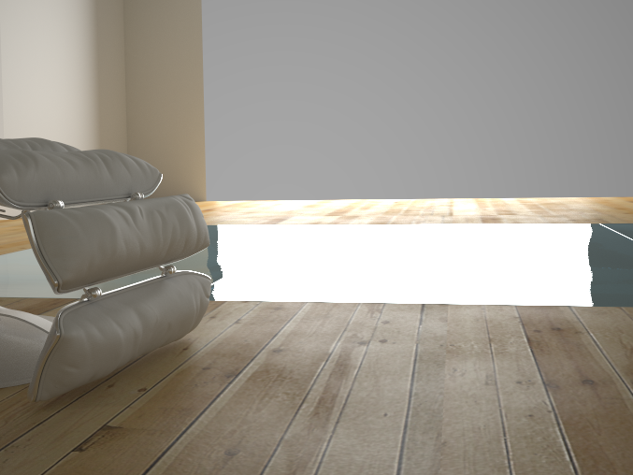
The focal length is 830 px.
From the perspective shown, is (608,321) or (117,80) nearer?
(608,321)

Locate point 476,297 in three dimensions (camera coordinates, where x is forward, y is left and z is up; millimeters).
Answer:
(2175, -413, -155)

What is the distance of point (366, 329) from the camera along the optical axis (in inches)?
70.9

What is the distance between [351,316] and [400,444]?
863 millimetres

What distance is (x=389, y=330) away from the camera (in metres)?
1.79

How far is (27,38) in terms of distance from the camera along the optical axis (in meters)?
5.68

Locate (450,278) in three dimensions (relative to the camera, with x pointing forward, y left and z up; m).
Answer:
(2.52, -0.40, -0.12)

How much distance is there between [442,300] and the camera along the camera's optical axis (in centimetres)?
214

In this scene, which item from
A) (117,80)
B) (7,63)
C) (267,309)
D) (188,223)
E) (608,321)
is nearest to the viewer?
(188,223)

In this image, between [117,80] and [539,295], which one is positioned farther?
[117,80]

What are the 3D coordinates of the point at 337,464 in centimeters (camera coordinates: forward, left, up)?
(102, -2, -27)

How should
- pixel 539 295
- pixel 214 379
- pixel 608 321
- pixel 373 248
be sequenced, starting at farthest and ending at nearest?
pixel 373 248
pixel 539 295
pixel 608 321
pixel 214 379

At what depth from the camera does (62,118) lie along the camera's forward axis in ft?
20.4

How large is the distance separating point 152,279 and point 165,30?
20.1 ft

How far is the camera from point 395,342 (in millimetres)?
1673

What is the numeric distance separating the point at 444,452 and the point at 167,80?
21.9 ft

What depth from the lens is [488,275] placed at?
2.57m

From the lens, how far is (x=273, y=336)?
1.75 metres

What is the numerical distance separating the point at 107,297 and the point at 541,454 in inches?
29.3

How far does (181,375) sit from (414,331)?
555 millimetres

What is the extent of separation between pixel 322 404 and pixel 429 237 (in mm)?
2585

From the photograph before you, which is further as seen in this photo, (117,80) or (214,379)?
(117,80)

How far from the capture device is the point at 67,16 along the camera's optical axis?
628 cm
